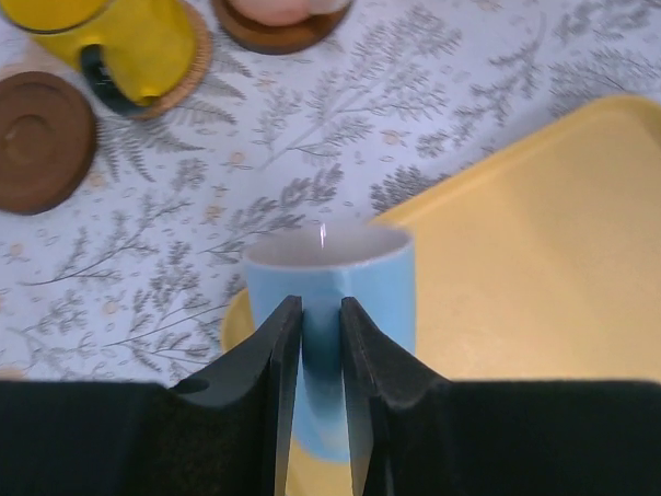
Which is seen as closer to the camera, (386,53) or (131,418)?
(131,418)

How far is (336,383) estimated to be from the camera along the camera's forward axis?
5.49 inches

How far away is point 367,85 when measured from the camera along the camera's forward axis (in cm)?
29.5

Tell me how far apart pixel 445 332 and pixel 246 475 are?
212 millimetres

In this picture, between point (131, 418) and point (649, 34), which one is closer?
point (131, 418)

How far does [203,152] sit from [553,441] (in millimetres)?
302

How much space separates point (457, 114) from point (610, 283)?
0.460ft

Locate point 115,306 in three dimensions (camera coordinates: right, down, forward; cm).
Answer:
(-14.7, 4.0, 28.9)

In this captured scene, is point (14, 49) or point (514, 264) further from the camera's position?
point (14, 49)

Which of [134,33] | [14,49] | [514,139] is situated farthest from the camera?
[14,49]

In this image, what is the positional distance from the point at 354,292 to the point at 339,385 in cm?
3.9

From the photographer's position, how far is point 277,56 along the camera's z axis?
30.7 centimetres

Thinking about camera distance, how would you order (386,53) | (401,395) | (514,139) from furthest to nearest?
(386,53) → (514,139) → (401,395)

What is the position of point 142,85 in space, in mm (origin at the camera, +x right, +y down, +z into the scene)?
(-125, -107, 281)

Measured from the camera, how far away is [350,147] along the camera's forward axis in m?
0.29

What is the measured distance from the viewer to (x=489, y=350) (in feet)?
0.82

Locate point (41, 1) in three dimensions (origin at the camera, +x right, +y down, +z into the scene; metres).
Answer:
(-0.175, -0.149, 0.255)

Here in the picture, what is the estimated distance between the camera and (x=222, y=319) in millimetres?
278

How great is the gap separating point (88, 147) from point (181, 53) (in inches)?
3.77

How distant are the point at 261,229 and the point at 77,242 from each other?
135 mm

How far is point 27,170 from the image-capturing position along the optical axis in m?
0.31

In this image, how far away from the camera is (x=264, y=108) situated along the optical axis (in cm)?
30.1

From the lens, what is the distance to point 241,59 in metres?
0.31
